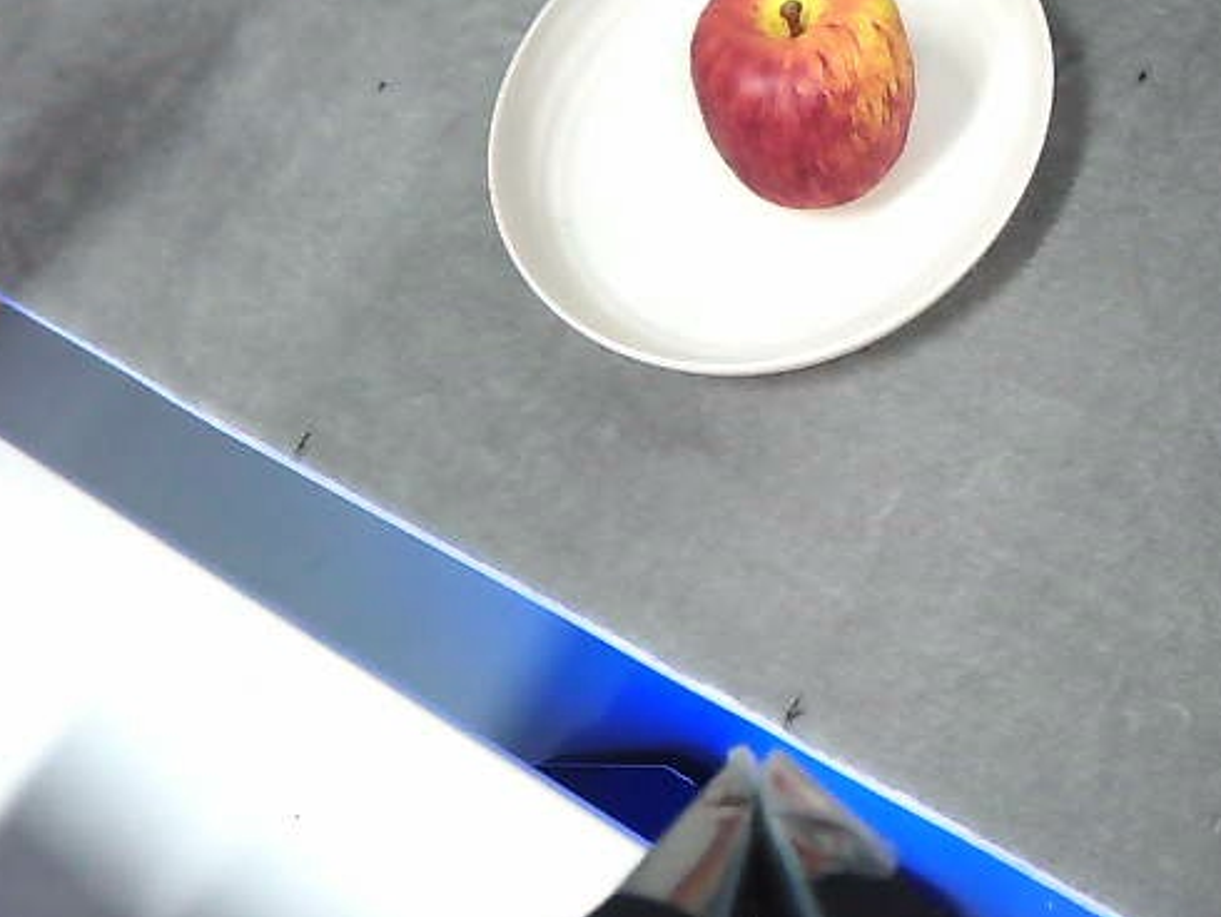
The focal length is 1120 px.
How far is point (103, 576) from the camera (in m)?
0.434
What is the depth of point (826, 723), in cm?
35.2
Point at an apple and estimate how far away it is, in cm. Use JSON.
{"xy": [803, 78], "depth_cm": 33.6}
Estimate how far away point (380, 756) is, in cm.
38.9
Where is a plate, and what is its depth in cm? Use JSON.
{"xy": [626, 220], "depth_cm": 41.6}
